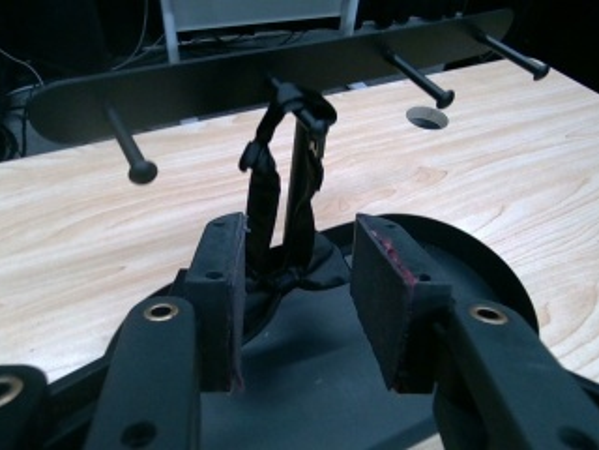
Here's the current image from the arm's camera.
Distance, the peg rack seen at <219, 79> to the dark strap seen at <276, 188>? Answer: 0.052 m.
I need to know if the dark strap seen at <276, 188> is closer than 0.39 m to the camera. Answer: Yes.
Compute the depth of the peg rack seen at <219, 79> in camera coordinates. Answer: 0.157 m.
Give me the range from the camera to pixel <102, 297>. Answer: 0.297 m.
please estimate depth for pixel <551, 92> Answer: 0.557 m.
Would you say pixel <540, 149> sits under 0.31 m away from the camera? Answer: No.
